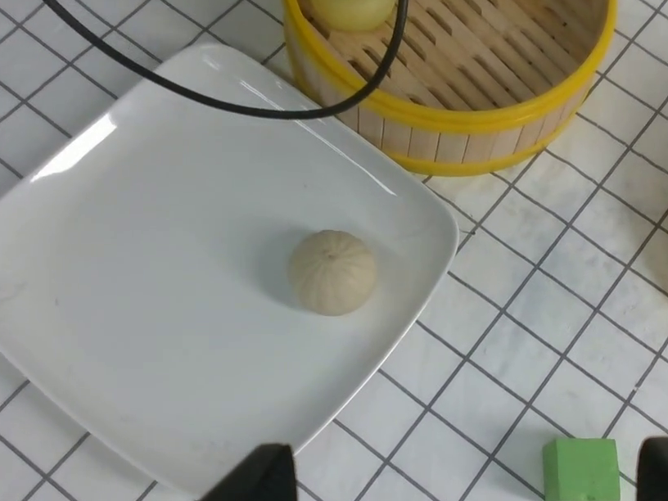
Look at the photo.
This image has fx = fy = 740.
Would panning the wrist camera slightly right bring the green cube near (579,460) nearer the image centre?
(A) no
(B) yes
(B) yes
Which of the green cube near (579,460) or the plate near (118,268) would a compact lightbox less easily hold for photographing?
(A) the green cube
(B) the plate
(B) the plate
